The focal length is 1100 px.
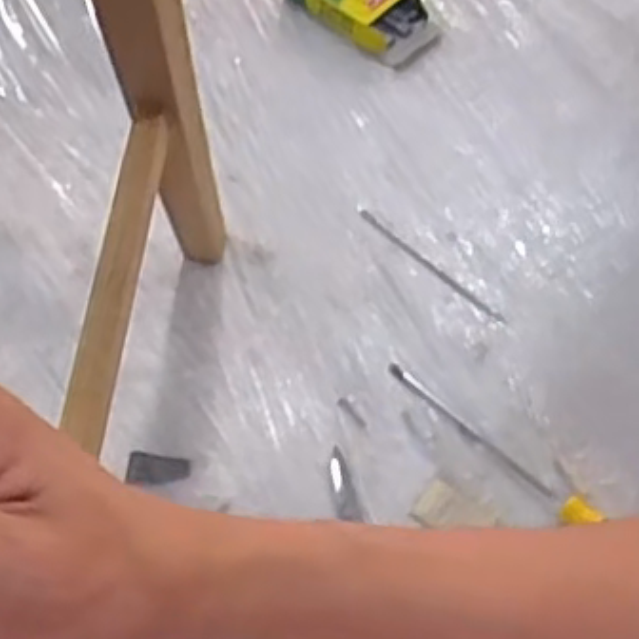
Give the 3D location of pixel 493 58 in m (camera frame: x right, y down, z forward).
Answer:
(0.172, -0.258, 1.065)

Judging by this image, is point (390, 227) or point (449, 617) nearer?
point (449, 617)

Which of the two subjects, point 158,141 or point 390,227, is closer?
point 158,141

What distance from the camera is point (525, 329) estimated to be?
91.4 centimetres

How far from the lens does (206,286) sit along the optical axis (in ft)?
3.094

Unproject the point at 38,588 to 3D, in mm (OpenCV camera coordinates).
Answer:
(-66, 64, 276)

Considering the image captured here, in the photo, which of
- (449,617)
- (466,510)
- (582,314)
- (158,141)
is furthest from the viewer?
(582,314)

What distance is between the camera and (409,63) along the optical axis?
1.065 meters

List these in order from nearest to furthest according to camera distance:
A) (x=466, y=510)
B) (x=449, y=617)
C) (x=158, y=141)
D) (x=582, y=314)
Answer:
(x=449, y=617)
(x=158, y=141)
(x=466, y=510)
(x=582, y=314)

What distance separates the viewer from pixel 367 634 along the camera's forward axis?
1.078 ft

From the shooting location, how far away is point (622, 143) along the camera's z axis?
102.1 centimetres

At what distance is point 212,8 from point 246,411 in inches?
17.06

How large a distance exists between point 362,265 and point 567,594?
634 millimetres

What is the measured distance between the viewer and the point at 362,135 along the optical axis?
3.378ft

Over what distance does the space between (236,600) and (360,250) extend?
25.86 inches

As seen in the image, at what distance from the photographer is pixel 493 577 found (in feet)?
1.092

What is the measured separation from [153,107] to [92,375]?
199 millimetres

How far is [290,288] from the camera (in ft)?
3.119

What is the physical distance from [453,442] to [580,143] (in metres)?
0.332

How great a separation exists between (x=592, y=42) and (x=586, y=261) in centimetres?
26.8

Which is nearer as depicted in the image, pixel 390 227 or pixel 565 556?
pixel 565 556

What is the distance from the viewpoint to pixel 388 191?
99.1 cm

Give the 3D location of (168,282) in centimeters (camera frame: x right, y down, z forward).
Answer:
(-12.6, -3.2, 94.5)
